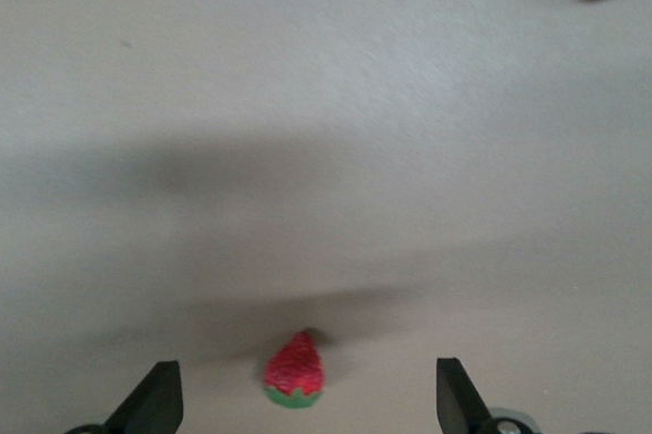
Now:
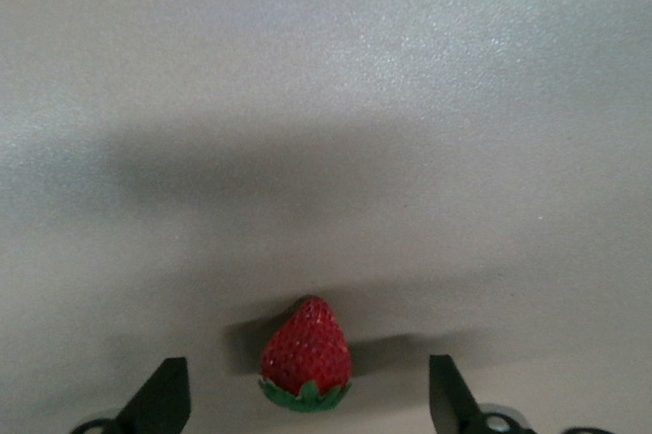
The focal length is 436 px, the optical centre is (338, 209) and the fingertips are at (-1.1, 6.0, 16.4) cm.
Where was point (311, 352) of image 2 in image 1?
[300, 370]
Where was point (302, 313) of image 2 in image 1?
[294, 343]
